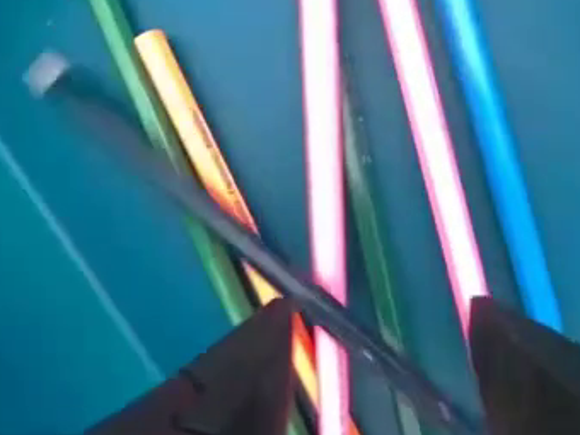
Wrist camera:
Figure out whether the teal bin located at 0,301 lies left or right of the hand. left
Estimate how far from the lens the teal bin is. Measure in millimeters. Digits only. 138
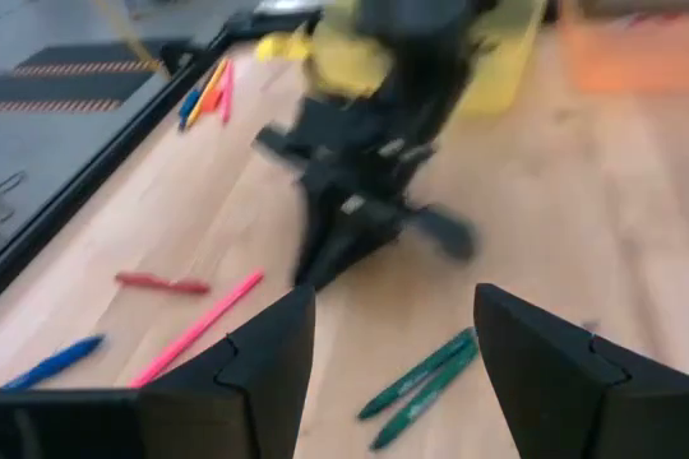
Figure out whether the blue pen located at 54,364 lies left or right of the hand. left
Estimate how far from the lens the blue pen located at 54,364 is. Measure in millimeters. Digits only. 284
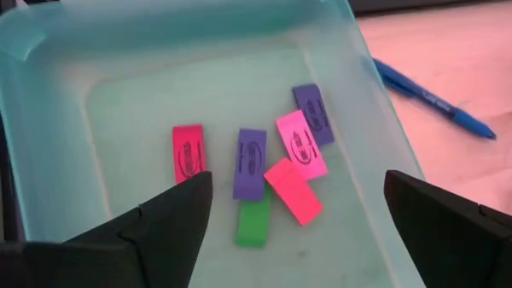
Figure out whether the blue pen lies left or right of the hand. right
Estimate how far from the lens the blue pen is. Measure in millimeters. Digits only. 232
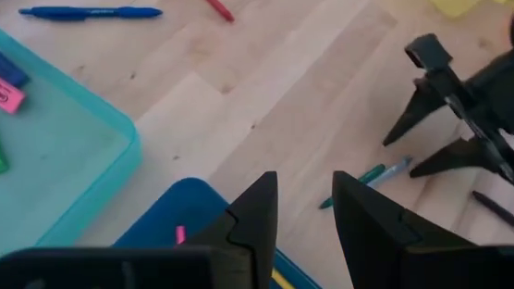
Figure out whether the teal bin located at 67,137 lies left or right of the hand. left
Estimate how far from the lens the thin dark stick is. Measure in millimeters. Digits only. 341
